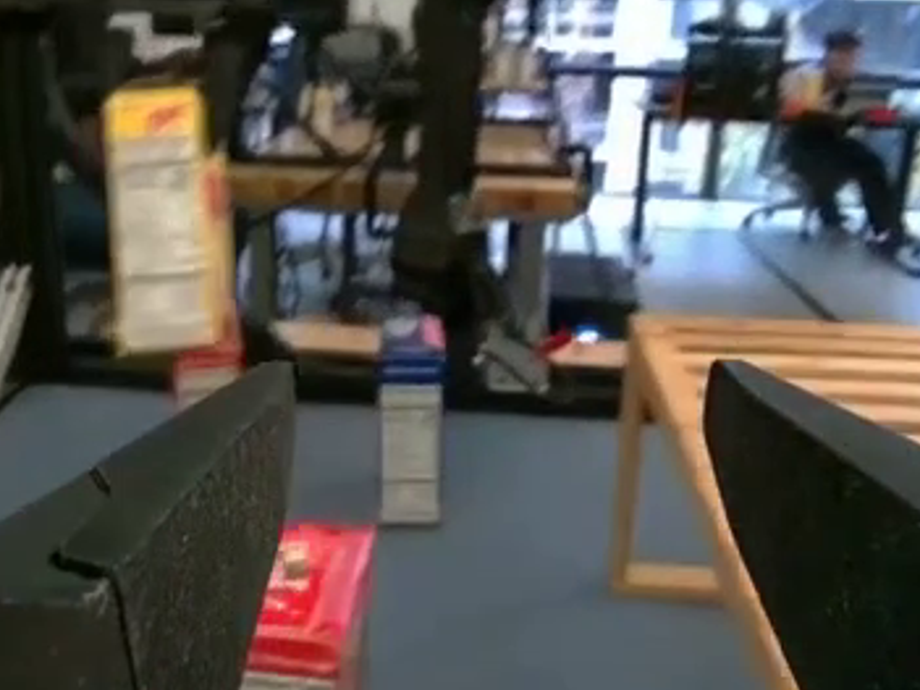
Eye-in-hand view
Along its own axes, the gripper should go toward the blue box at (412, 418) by 2.9 centimetres left and 22.3 centimetres down.
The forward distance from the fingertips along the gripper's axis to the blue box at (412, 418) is 36.8 centimetres.
